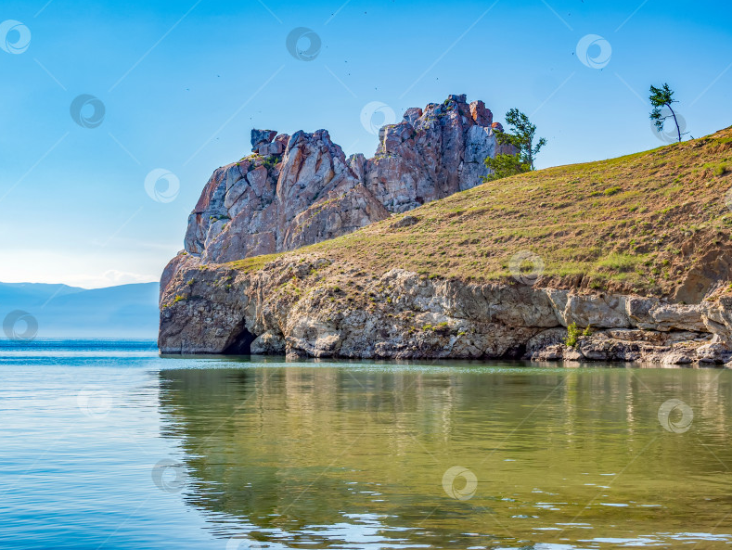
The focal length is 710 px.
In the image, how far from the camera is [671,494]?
1470cm

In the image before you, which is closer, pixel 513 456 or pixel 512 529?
pixel 512 529

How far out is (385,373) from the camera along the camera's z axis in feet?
194

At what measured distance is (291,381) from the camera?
50207mm

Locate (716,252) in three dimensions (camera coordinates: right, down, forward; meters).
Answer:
(39.12, -2.47, 79.33)

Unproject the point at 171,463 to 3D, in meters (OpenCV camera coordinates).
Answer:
(-5.15, 4.98, 18.72)

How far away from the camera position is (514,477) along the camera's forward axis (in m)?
16.6

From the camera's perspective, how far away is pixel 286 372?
62105 millimetres

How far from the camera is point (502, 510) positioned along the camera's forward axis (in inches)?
532

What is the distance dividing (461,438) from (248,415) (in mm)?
10402

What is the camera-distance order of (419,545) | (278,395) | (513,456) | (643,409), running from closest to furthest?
(419,545) → (513,456) → (643,409) → (278,395)

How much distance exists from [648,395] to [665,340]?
44.1m

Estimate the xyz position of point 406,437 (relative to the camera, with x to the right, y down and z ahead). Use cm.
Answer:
(132, 526, 2297)

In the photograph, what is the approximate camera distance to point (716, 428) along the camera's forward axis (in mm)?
24053

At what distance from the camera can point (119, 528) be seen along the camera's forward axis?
42.0 feet

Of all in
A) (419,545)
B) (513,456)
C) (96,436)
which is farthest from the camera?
(96,436)

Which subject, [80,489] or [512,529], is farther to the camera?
[80,489]

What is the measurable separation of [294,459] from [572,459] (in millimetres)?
7402

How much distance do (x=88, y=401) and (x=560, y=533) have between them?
29341mm

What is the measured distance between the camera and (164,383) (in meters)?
48.1

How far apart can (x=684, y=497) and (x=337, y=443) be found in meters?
10.4

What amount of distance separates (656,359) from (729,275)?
42.5 feet
